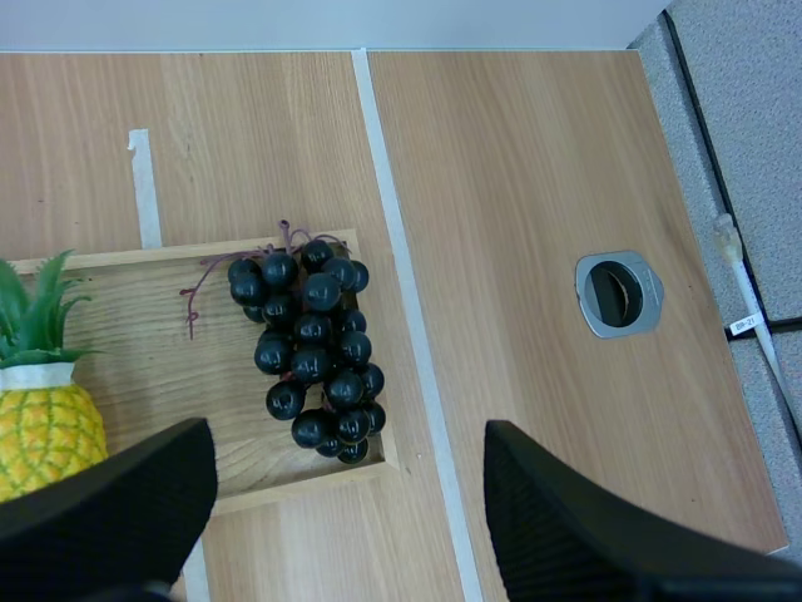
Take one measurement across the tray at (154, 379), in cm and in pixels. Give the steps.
True size ≈ 16.0 cm
Edges: (199, 244), (256, 504)
Size in the image = √((256 − 199)² + (504 − 244)²) = 266 px
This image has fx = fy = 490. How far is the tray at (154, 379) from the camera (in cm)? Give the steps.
Distance from the camera = focal length × true size ÷ size in the image = 490 × 16.0 ÷ 266 = 29.5 cm
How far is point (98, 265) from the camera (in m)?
0.283
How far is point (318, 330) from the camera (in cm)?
26.5
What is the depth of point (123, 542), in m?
0.081
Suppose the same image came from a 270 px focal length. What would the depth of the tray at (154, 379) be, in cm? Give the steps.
Distance from the camera = focal length × true size ÷ size in the image = 270 × 16.0 ÷ 266 = 16.2 cm
